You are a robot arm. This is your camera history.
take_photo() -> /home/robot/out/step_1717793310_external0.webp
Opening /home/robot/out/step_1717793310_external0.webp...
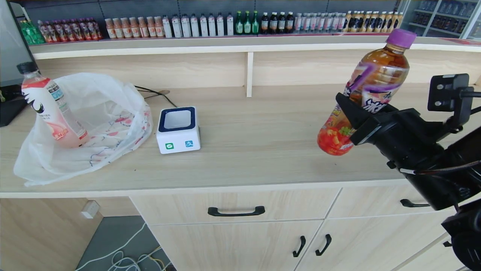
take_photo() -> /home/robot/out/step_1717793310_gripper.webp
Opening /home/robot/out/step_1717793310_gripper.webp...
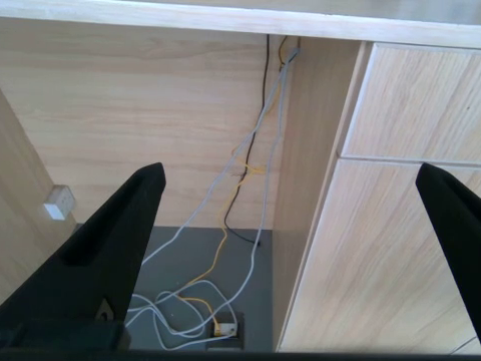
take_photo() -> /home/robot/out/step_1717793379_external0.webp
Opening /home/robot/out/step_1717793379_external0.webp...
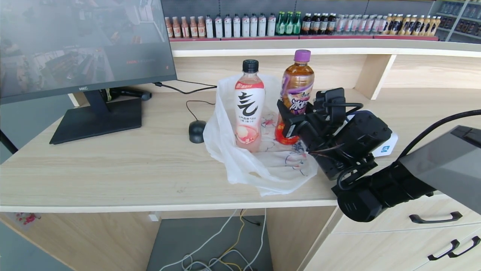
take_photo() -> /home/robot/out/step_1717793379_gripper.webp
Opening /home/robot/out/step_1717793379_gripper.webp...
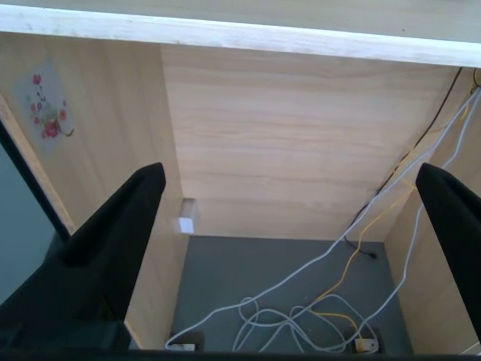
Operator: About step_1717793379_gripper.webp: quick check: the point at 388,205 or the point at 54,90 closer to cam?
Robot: The point at 54,90.
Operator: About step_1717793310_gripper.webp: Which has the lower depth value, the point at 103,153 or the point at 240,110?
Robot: The point at 240,110.
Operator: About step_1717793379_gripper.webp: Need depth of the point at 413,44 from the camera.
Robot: Approx. 211 millimeters.
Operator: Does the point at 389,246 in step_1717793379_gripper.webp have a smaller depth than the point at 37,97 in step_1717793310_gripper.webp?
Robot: No.
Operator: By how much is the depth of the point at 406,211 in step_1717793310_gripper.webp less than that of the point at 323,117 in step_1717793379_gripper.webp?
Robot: 412 millimeters.
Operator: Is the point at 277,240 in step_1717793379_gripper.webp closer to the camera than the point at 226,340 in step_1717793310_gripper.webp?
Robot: No.
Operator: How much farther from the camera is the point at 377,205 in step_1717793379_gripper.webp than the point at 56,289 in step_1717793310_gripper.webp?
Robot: 984 millimeters.
